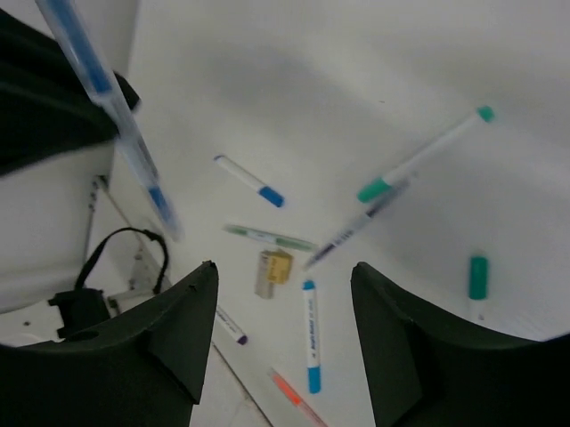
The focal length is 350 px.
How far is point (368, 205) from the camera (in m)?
0.319
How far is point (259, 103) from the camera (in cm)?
39.8
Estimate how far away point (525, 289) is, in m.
0.242
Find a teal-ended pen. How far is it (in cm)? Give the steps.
Pixel: (404, 169)
Endpoints: (359, 198), (492, 110)
Size in pixels = √((492 − 359)² + (198 − 110)²) = 159 px
Real size ≈ 12.1 cm
Depth = focal length × real size ÷ size in pixels = 350 × 12.1 ÷ 159 = 26.6 cm
